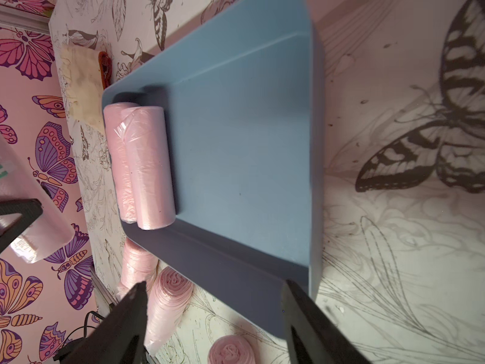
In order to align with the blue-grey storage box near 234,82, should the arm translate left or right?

right

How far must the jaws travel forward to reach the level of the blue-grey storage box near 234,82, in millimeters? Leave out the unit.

117

